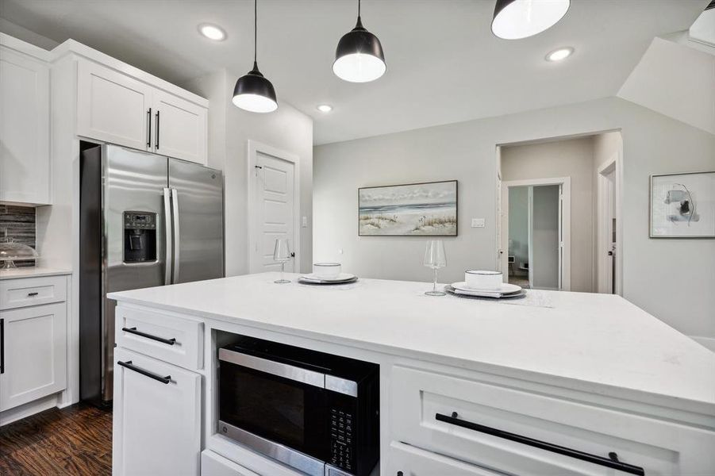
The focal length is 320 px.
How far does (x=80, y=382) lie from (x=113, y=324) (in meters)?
0.53

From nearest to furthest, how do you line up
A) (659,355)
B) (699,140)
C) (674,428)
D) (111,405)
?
1. (674,428)
2. (659,355)
3. (111,405)
4. (699,140)

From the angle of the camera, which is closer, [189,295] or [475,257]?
[189,295]

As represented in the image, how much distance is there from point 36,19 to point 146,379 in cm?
266

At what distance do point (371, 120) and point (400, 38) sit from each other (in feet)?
5.85

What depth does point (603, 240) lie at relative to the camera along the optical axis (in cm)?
424

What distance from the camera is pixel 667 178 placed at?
3115 millimetres

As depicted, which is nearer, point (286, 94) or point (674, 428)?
point (674, 428)

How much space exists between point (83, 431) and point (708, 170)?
528cm

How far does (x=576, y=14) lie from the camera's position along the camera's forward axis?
84.4 inches

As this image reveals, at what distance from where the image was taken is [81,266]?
6.95ft

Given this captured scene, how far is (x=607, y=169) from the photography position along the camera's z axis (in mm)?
3992

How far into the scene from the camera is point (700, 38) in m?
2.21

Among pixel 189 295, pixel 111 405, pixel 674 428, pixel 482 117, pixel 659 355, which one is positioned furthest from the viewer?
pixel 482 117

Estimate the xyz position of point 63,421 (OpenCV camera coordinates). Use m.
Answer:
(-1.77, 1.11, 1.92)

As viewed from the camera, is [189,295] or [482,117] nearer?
[189,295]

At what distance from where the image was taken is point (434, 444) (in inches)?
27.5

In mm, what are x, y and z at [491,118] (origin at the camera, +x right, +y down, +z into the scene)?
(1691, -1506, 4027)

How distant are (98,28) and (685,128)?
5086mm

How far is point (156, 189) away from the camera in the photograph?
7.43ft

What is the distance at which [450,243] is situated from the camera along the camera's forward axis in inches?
169

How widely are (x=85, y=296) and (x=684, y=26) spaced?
4.51m

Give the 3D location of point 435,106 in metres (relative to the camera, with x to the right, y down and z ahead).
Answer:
(0.91, -1.53, 3.73)
